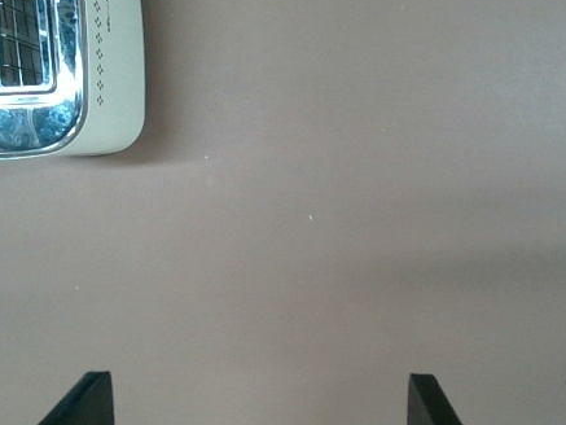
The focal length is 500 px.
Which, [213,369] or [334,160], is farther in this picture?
[213,369]

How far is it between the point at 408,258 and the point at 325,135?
0.175 m

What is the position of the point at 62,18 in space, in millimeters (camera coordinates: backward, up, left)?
(-402, 155, 176)

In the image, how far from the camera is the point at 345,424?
24.49 inches

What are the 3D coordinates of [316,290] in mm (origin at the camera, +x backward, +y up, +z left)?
(-602, -94, -41)

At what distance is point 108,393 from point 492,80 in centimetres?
54.2

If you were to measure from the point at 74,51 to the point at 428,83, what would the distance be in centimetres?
37.0

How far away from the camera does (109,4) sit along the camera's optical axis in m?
0.458

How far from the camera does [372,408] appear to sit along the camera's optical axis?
61.8 centimetres

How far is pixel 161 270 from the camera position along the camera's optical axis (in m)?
0.607

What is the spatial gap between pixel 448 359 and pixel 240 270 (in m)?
0.276

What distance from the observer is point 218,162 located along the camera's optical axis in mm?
587

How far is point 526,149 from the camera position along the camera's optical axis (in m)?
0.570

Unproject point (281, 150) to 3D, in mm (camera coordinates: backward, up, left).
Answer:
(-583, 71, 1)

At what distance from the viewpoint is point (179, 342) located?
617 mm

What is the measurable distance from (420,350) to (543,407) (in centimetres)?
17.1

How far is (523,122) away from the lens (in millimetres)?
567

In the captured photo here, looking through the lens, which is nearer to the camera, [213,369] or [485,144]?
[485,144]

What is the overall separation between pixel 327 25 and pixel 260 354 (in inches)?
15.55

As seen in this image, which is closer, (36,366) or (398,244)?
(398,244)

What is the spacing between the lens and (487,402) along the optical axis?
2.003 feet
